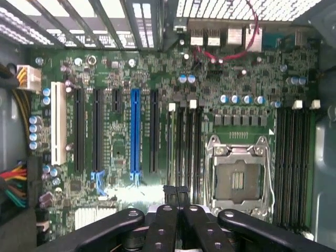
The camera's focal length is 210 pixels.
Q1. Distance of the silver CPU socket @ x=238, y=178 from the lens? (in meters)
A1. 0.235 meters

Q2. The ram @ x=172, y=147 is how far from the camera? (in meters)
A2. 0.232 meters

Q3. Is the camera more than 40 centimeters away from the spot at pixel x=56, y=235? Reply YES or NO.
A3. NO

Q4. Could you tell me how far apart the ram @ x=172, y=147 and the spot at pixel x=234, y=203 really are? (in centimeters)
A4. 9.5 centimeters

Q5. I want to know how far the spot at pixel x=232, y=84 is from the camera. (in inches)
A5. 9.2 inches

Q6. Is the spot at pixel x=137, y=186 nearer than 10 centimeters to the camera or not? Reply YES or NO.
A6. NO

